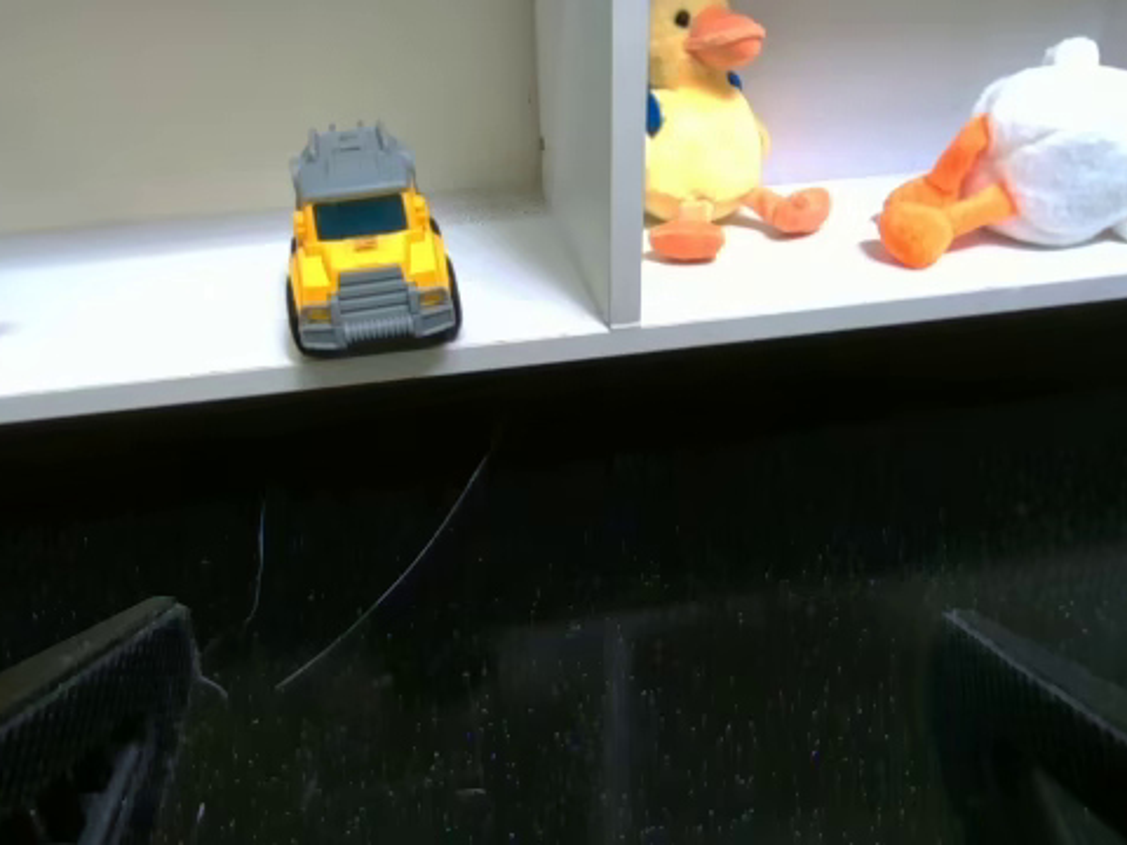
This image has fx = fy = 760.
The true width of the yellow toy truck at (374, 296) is 5.3 centimeters.
